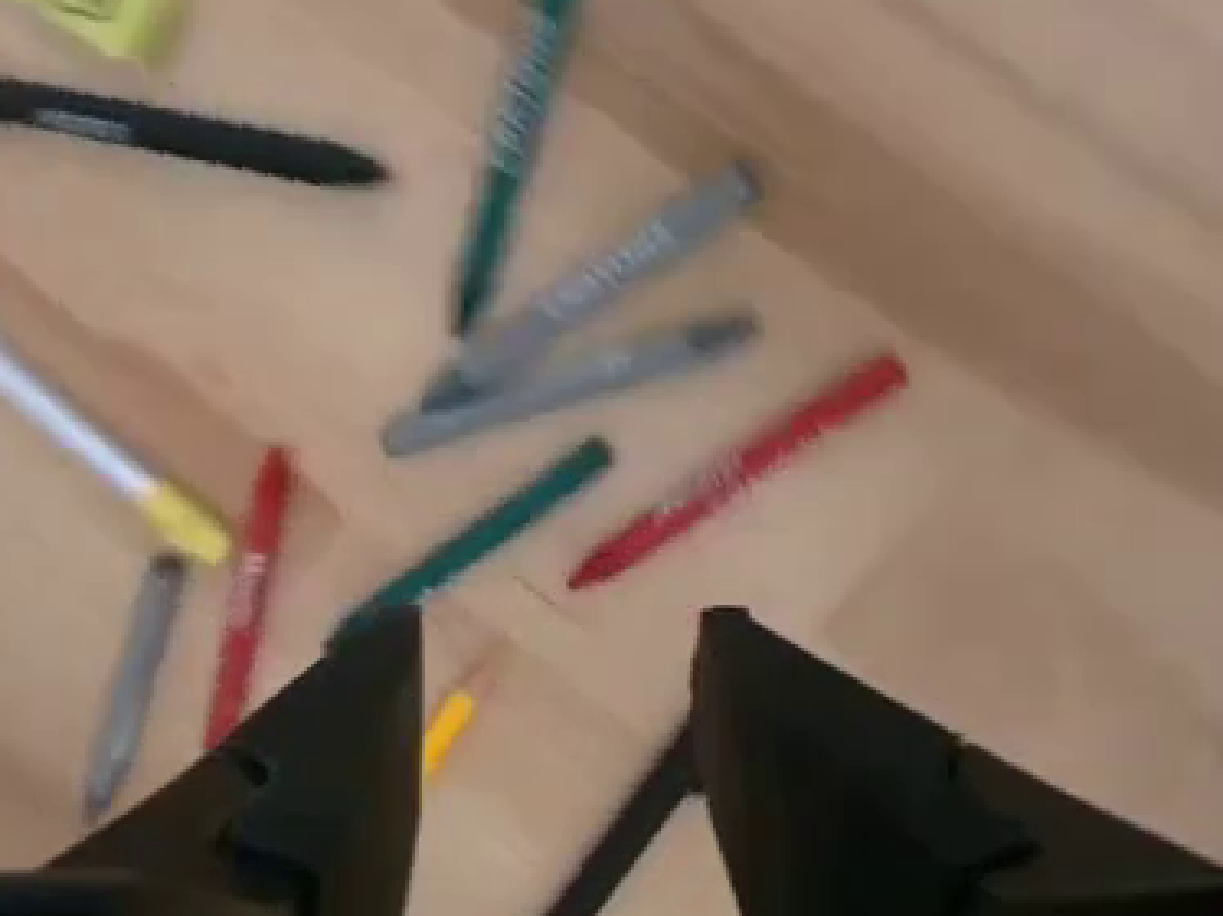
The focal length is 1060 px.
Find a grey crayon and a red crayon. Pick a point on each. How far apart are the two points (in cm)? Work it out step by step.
Grey crayon: at (685, 348), depth ~ 23.0 cm
Red crayon: at (858, 390), depth ~ 22.3 cm
Offset in the image plane ~ 3.7 cm
Depth offset = 23.0 - 22.3 = 0.7 cm
Distance = sqrt(offset in the image plane**2 + depth offset**2) = sqrt(3.7**2 + 0.7**2) = 3.8 cm
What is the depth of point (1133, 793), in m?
0.234
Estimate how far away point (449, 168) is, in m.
0.234
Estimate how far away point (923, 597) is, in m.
0.234
